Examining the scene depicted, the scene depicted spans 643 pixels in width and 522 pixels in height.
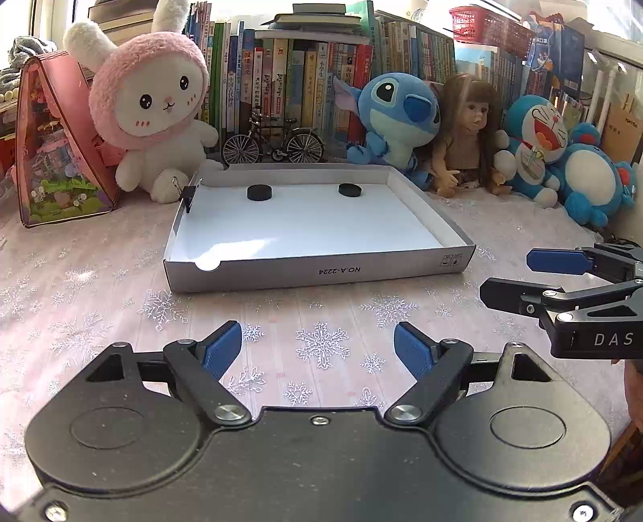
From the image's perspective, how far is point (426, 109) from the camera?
0.407 m

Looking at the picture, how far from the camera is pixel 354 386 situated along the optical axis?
0.629 ft

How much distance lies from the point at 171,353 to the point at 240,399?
0.110 meters

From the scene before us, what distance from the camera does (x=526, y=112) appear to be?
47.0 centimetres

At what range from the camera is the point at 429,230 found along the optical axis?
0.366 m

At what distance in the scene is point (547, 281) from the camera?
30.9cm

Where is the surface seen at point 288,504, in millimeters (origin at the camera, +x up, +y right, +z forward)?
(-41, -5, 36)

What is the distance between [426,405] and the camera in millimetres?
61

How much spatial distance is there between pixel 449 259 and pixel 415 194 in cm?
14.2

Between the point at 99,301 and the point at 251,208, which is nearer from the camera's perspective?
the point at 99,301

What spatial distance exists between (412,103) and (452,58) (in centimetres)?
28.6

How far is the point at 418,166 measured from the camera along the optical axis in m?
0.485

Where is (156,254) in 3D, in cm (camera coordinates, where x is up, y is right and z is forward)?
(-0.1, -16.8, 27.8)

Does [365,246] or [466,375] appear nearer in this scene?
[466,375]

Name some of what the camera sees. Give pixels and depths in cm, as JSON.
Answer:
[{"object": "shallow white box tray", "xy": [314, 271], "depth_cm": 25.4}, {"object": "miniature bicycle", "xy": [273, 143], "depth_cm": 50.4}, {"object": "bench", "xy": [101, 281], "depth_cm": 23.5}]

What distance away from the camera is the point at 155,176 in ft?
1.176

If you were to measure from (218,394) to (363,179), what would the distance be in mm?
433

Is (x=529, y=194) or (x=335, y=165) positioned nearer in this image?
(x=335, y=165)
